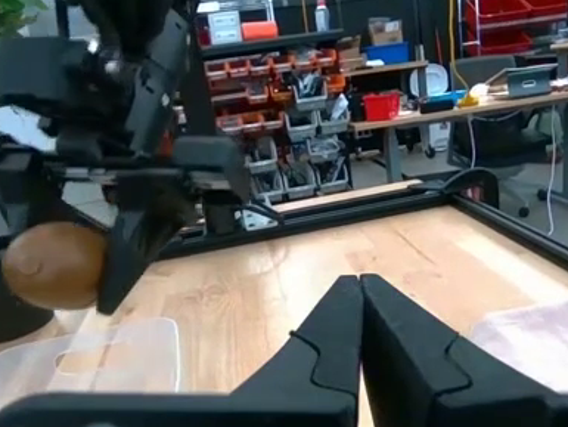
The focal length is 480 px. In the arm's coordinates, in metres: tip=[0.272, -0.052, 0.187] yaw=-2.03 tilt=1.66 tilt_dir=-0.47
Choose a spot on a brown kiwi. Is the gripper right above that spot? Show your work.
Brown kiwi: pixel (53, 256)
Going straight down, the gripper lands: below the picture
Error right in the picture: about -0.151 m
Error up in the picture: about 0.133 m
Picture right, in the arm's axes = (cos(yaw), sin(yaw)) = (cos(-2.03), sin(-2.03)) = (-0.443, -0.896)
Picture up, in the arm's axes = (-sin(yaw), cos(yaw)) = (0.896, -0.443)
Move = error right * picture right + error up * picture up = -0.151 * (-0.443, -0.896) + 0.133 * (0.896, -0.443) = (0.186, 0.076) m
Target = tip + move = (0.272, -0.052) + (0.186, 0.076) = (0.458, 0.024) m
Distance to move = sqrt(0.186^2 + 0.076^2) = 0.201 m
Lined up (within 0.02 m)? 0.201 >= 0.02, so no
